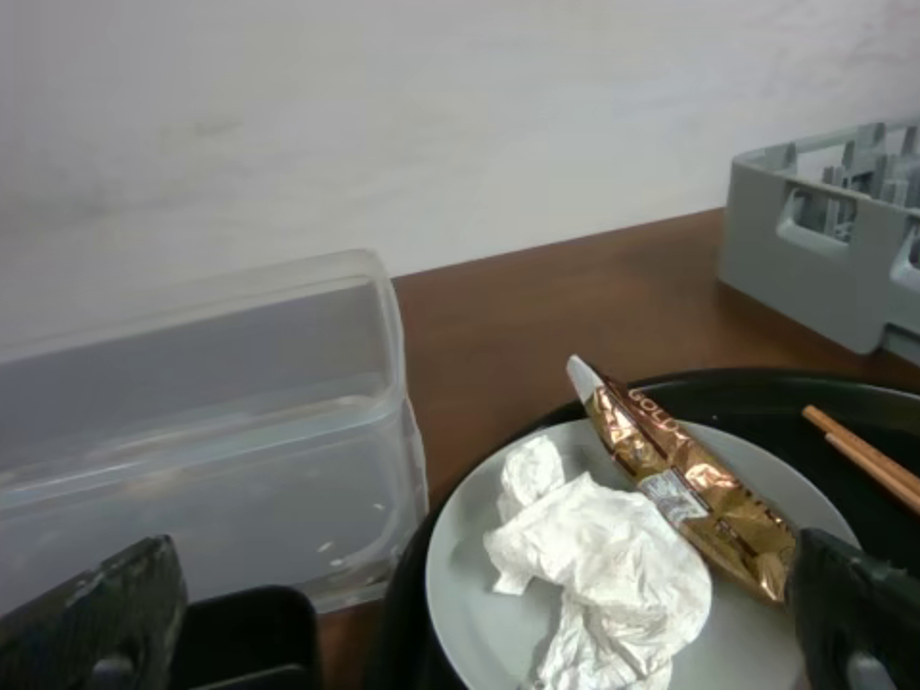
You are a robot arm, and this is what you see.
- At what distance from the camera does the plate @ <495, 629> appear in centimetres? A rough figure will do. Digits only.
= 27
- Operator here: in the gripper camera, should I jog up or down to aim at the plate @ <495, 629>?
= down
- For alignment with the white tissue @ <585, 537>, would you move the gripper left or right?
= right
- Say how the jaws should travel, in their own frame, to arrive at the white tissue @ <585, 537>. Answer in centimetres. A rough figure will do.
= right: 4, then down: 12, then forward: 13
